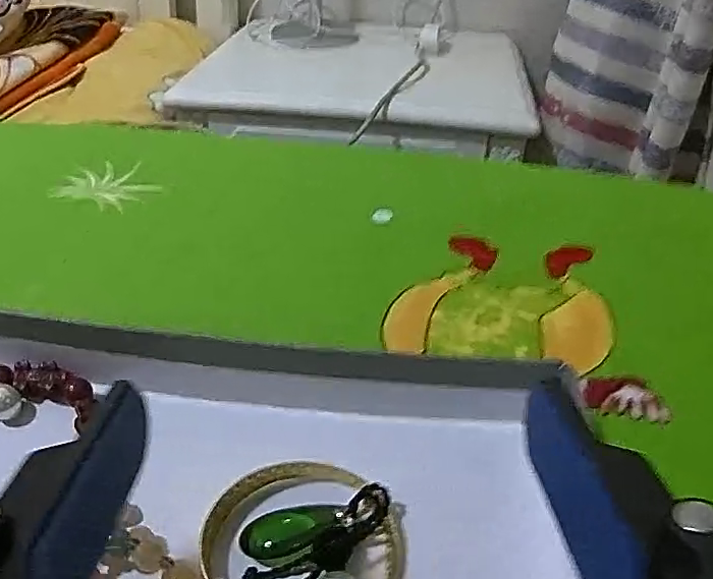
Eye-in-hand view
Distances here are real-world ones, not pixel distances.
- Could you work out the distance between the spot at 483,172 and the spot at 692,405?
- Around 7.8 inches.
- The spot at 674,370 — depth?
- Around 9.7 inches.
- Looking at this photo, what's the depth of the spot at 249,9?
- Around 44.6 inches.
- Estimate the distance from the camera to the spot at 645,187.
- Around 14.4 inches.
